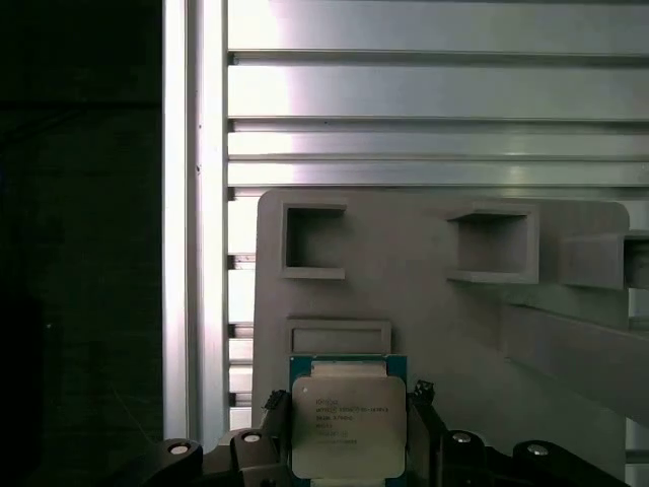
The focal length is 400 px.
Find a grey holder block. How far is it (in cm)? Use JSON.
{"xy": [497, 232], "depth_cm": 22.4}
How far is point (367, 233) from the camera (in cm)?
23.0
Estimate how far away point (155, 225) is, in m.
1.054
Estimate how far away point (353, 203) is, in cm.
23.1
